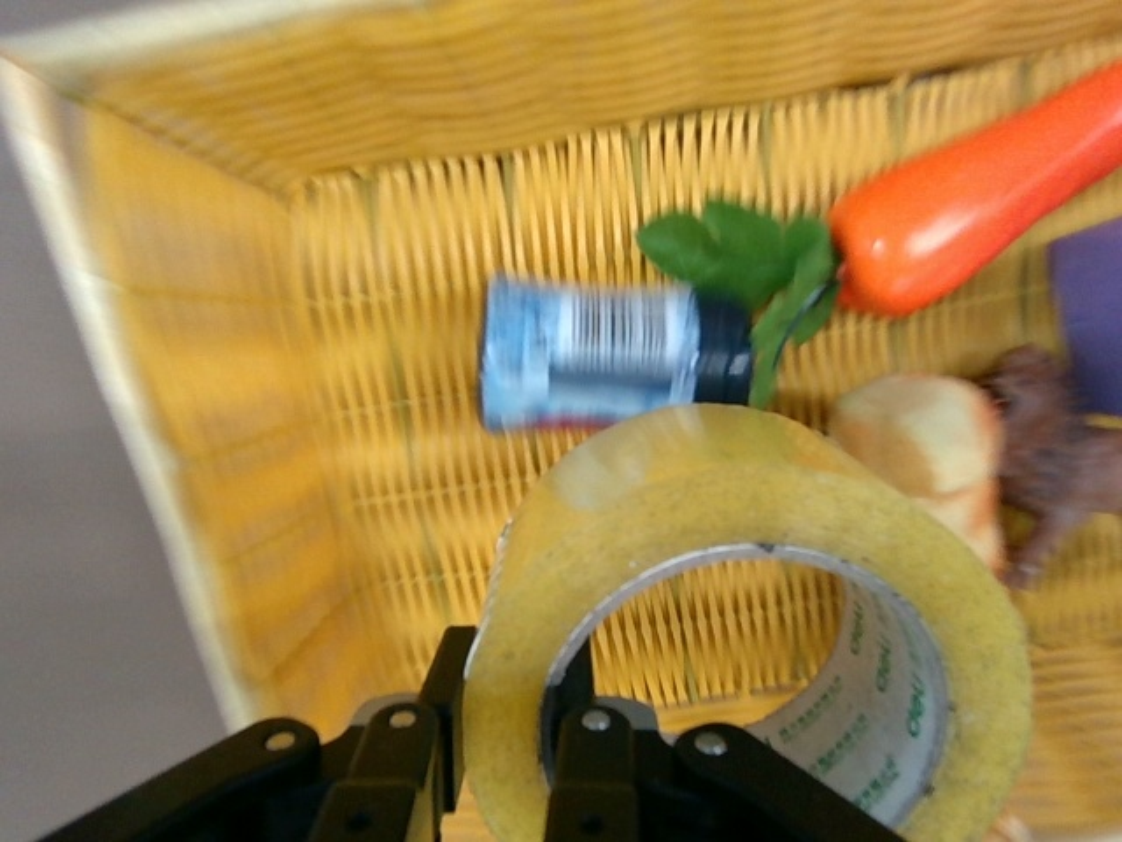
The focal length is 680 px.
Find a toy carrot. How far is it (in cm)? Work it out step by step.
Location: (924, 223)
Edge pixels: (959, 139), (1011, 242)
Apparent span = sqrt((1011 - 959)^2 + (242 - 139)^2) = 115 px
True span ≈ 3.6 cm
Depth = focal length * true span / apparent span = 680 * 3.6 / 115 = 21.3 cm
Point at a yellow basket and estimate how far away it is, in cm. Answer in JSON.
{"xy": [283, 192], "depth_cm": 22.1}
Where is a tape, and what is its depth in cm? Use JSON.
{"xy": [914, 718], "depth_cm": 14.3}
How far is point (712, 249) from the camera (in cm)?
22.1
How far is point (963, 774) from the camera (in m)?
0.133
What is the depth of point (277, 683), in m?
0.213
